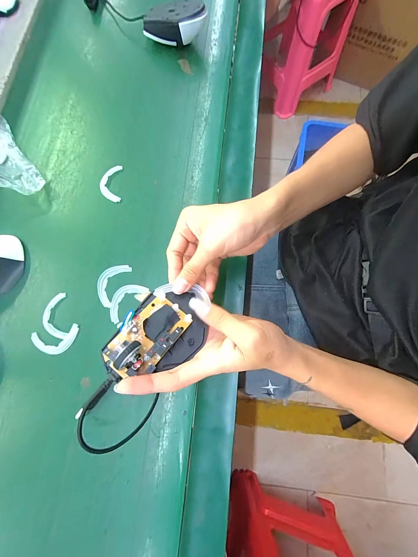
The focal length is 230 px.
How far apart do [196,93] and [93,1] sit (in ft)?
0.949

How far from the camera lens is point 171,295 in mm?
240

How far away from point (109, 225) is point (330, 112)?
152.8 cm

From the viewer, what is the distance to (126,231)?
1.124ft

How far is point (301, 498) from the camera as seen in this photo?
0.838 m

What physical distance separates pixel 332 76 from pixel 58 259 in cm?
163.8

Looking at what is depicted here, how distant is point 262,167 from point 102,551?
1.372m

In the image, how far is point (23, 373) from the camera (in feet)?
0.983

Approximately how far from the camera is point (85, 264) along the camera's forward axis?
33.2 centimetres

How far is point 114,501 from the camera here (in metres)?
0.262

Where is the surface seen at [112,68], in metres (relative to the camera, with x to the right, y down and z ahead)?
(-0.182, -0.398, 0.430)

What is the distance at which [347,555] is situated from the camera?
0.658 metres

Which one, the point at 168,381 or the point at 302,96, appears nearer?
the point at 168,381

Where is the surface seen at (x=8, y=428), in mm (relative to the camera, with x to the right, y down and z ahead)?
(-251, 188, 283)

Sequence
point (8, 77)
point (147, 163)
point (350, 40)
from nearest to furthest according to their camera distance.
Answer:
point (147, 163) < point (8, 77) < point (350, 40)

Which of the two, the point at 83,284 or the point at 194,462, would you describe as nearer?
the point at 194,462

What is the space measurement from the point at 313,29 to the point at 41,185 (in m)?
1.256

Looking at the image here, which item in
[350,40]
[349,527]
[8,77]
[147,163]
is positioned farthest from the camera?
[350,40]

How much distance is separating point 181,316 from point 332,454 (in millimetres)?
1076

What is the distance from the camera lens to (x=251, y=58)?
39.7cm

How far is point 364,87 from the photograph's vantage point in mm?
1277

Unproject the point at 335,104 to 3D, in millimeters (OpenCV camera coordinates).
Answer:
(715, -985, 1279)

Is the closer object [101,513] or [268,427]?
[101,513]
